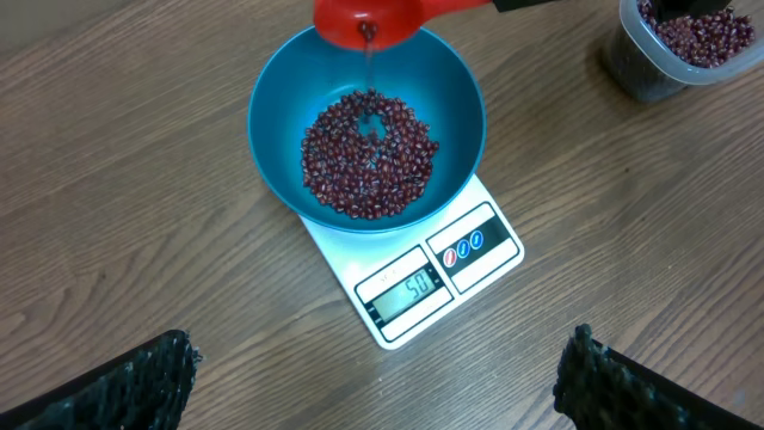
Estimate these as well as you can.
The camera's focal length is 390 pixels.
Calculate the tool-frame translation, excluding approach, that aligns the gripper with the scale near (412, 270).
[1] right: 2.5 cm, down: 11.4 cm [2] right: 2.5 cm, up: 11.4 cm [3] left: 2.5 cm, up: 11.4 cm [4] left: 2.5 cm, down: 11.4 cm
1

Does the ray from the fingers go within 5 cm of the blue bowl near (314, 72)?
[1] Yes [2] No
2

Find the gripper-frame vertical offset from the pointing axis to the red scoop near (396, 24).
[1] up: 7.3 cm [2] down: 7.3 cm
1

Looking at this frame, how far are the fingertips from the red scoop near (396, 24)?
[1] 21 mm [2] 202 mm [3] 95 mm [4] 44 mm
2

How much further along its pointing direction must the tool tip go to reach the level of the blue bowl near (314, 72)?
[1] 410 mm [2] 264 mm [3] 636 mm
2

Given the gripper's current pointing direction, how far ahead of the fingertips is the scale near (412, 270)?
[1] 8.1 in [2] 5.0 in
1

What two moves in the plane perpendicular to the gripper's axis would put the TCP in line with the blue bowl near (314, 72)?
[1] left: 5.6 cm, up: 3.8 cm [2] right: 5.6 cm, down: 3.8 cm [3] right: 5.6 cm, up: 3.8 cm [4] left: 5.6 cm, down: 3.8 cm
1

